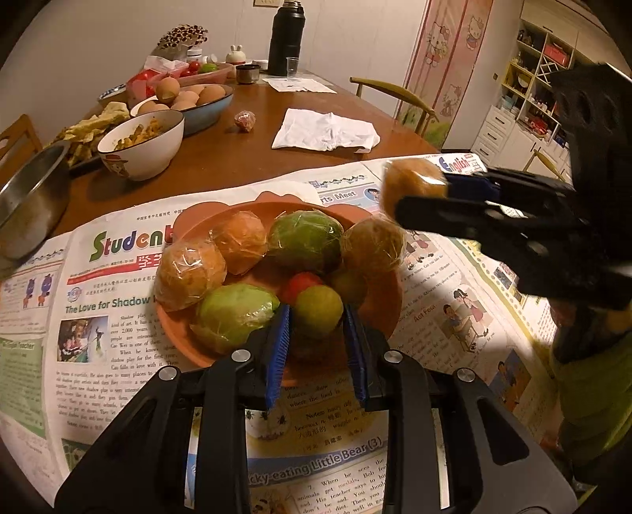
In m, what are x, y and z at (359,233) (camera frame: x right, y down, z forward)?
(0.025, -0.011, 0.138)

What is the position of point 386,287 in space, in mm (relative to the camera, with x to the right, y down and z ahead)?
(48, 24, 160)

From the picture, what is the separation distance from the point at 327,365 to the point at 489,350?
148 millimetres

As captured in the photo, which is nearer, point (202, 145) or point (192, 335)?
point (192, 335)

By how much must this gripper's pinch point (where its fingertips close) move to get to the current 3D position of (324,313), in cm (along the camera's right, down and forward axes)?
(0.4, -0.7, -2.0)

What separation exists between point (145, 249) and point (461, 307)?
27.1cm

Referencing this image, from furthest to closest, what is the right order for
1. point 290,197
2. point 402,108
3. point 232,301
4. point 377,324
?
point 402,108 → point 290,197 → point 377,324 → point 232,301

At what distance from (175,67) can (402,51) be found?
54.56 inches

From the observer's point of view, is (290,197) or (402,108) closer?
(290,197)

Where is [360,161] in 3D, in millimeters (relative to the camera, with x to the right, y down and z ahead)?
(59, -119, 302)

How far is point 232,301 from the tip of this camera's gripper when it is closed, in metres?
0.045

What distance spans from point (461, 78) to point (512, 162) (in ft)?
4.205

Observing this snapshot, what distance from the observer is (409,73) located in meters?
1.249

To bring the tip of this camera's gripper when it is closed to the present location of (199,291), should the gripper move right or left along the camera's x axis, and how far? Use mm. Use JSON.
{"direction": "left", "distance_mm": 62}

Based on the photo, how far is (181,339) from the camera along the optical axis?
4.42 inches

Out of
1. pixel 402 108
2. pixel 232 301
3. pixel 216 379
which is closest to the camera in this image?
pixel 216 379

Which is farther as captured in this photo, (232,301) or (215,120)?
(215,120)

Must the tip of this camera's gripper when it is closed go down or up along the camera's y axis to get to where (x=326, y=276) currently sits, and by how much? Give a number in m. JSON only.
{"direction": "up", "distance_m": 0.020}

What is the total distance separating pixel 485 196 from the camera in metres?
0.124

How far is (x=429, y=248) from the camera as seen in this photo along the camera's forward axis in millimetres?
218

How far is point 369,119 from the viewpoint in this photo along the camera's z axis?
0.439 m

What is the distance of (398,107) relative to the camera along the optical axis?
4.885ft

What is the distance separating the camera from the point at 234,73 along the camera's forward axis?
21.98 inches

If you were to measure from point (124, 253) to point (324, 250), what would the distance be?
0.166 m

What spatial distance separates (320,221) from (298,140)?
21.6cm

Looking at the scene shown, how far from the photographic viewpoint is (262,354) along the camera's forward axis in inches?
3.19

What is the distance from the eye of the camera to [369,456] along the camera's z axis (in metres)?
0.103
